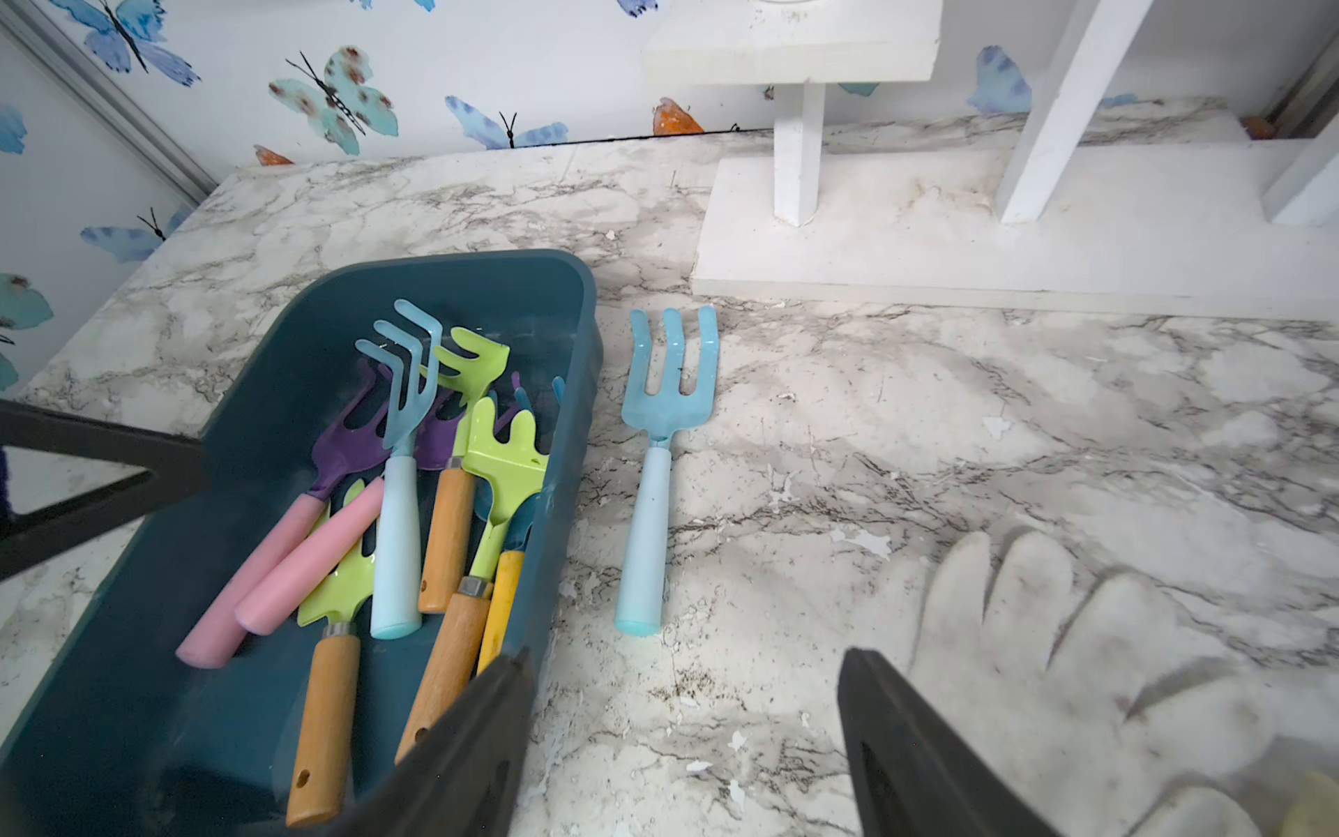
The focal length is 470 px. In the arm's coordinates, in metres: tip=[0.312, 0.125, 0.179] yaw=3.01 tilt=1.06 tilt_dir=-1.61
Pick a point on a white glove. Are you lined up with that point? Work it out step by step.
White glove: at (1090, 759)
Where the gripper would land if lowered straight down: (727, 725)
Error right in the picture: about 0.154 m
Error up in the picture: about -0.011 m
Picture right, in the arm's axes = (cos(yaw), sin(yaw)) = (cos(3.01), sin(3.01)) = (-0.991, 0.131)
Picture up, in the arm's axes = (-sin(yaw), cos(yaw)) = (-0.131, -0.991)
Move = error right * picture right + error up * picture up = 0.154 * (-0.991, 0.131) + (-0.011) * (-0.131, -0.991) = (-0.151, 0.031) m
New position = tip + move = (0.312, 0.125) + (-0.151, 0.031) = (0.161, 0.156) m
Length of the move = sqrt((-0.151)^2 + 0.031^2) = 0.154 m
Lined up (within 0.02 m)? 0.154 >= 0.02, so no
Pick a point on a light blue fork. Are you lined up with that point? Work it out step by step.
Light blue fork: at (667, 411)
Where the gripper would land if lowered straight down: (727, 725)
Error right in the picture: about -0.032 m
Error up in the picture: about 0.171 m
Picture right, in the arm's axes = (cos(yaw), sin(yaw)) = (cos(3.01), sin(3.01)) = (-0.991, 0.131)
Picture up, in the arm's axes = (-sin(yaw), cos(yaw)) = (-0.131, -0.991)
Move = error right * picture right + error up * picture up = -0.032 * (-0.991, 0.131) + 0.171 * (-0.131, -0.991) = (0.009, -0.174) m
New position = tip + move = (0.312, 0.125) + (0.009, -0.174) = (0.321, -0.049) m
Length of the move = sqrt(0.009^2 + (-0.174)^2) = 0.174 m
Lined up (within 0.02 m)? 0.174 >= 0.02, so no
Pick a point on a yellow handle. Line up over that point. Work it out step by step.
Yellow handle: at (328, 713)
Where the gripper would land if lowered straight down: (727, 725)
Error right in the picture: about -0.203 m
Error up in the picture: about 0.002 m
Picture right, in the arm's axes = (cos(yaw), sin(yaw)) = (cos(3.01), sin(3.01)) = (-0.991, 0.131)
Picture up, in the arm's axes = (-sin(yaw), cos(yaw)) = (-0.131, -0.991)
Move = error right * picture right + error up * picture up = -0.203 * (-0.991, 0.131) + 0.002 * (-0.131, -0.991) = (0.201, -0.029) m
New position = tip + move = (0.312, 0.125) + (0.201, -0.029) = (0.513, 0.096) m
Length of the move = sqrt(0.201^2 + (-0.029)^2) = 0.203 m
Already lined up (within 0.02 m)? 0.203 >= 0.02, so no
